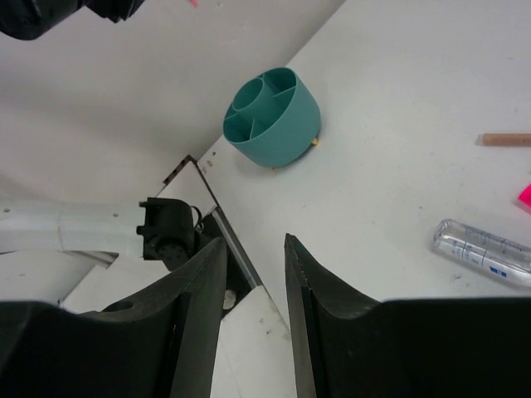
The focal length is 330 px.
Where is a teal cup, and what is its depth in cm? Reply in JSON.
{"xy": [282, 137], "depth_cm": 46.9}
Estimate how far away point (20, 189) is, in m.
0.66
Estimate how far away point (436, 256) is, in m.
0.34
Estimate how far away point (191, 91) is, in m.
0.69
